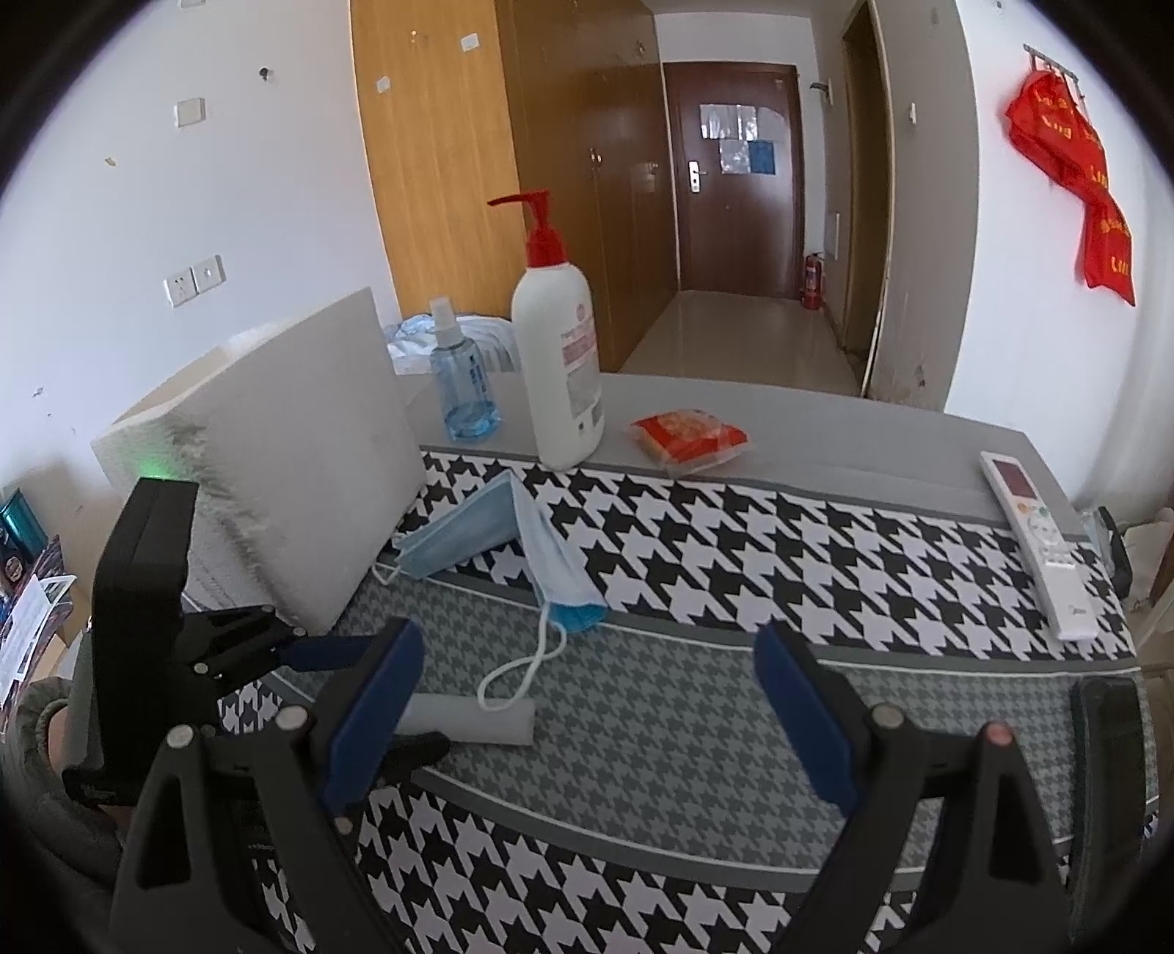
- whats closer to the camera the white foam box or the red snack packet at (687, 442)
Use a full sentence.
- Depth-wise, of the white foam box and the red snack packet at (687, 442), the nearer is the white foam box.
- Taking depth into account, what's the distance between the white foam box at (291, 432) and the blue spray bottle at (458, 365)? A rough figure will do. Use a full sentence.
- The estimated distance from the blue spray bottle at (458, 365) to the white foam box at (291, 432) is 17 cm.
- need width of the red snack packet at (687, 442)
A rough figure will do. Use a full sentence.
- The span of the red snack packet at (687, 442) from edge to edge is 7 cm.
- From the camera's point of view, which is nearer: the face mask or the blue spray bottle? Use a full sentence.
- Between the face mask and the blue spray bottle, the one more in the foreground is the face mask.
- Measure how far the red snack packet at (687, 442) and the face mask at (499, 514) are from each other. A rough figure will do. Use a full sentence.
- The actual distance between the red snack packet at (687, 442) and the face mask at (499, 514) is close to 14 cm.
